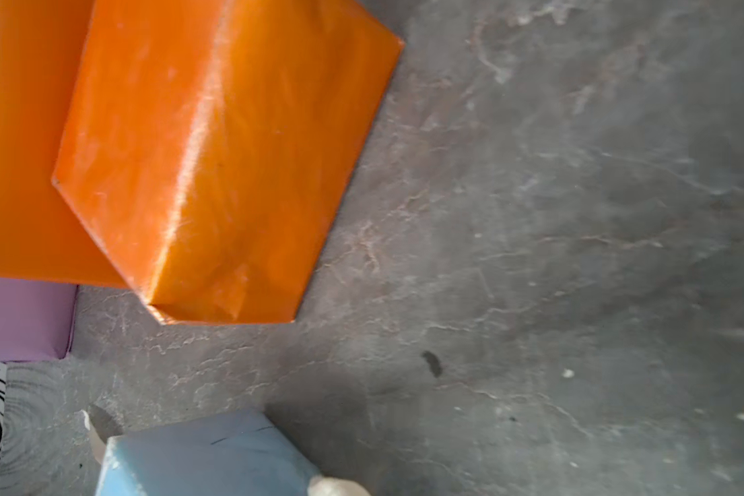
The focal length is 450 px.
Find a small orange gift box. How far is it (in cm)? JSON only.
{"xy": [235, 71], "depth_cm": 15.3}
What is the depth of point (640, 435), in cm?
13.9
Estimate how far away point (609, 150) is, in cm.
14.8
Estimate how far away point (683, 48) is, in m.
0.137
